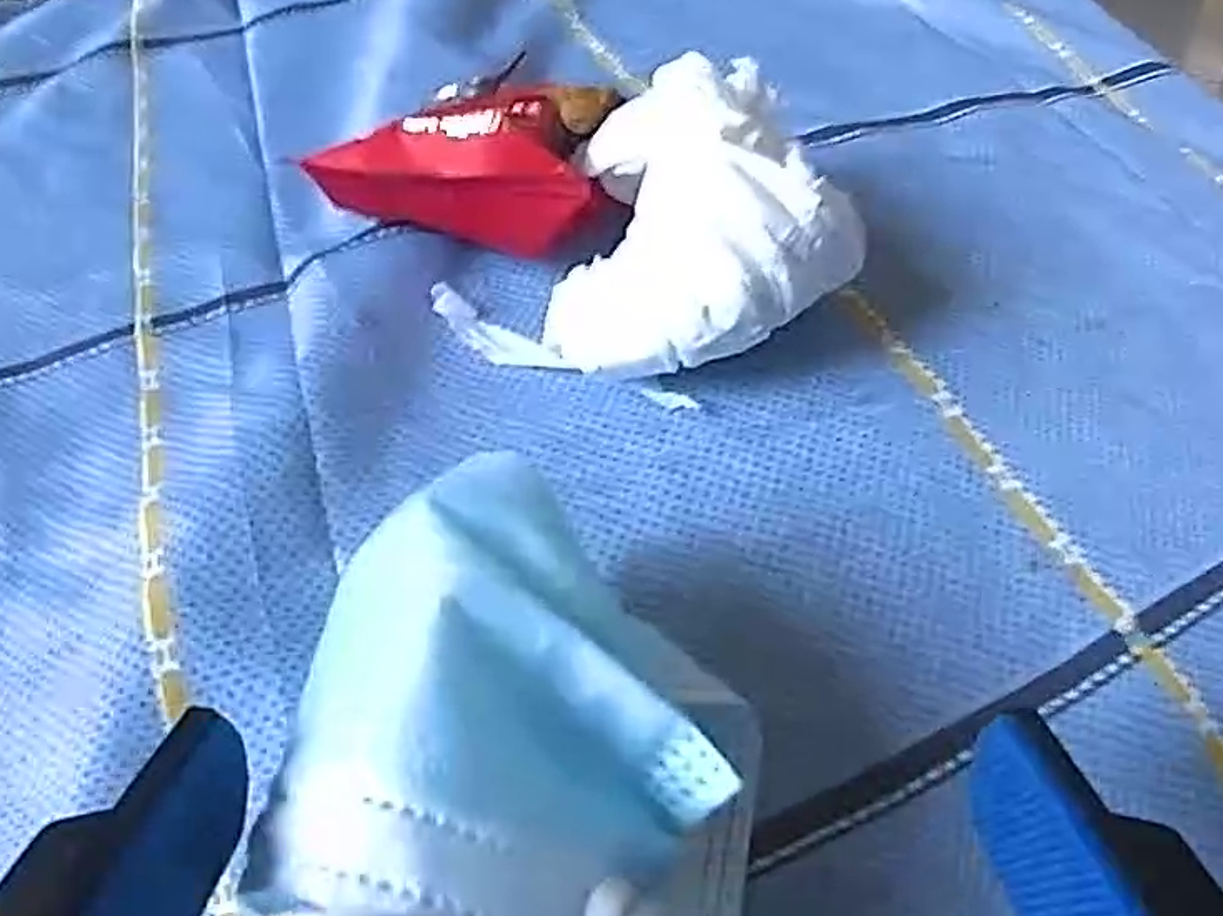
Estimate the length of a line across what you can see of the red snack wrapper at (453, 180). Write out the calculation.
Actual size ≈ 3.3 cm
Endpoints: (424, 109), (481, 246)
Size in the image = sqrt((481 - 424)^2 + (246 - 109)^2) = 148 px
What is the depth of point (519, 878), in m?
0.10
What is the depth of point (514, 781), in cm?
10.3
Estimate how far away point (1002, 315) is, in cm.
22.3
